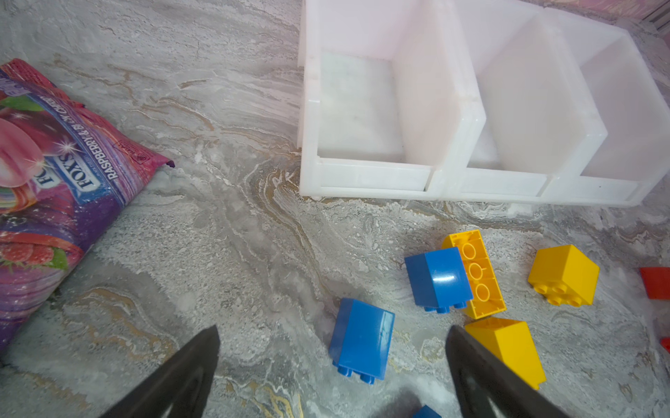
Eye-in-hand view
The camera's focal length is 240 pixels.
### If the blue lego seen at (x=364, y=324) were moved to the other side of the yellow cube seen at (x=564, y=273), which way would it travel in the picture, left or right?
Right

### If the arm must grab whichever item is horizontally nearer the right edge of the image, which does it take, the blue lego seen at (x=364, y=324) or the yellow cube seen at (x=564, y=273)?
The yellow cube

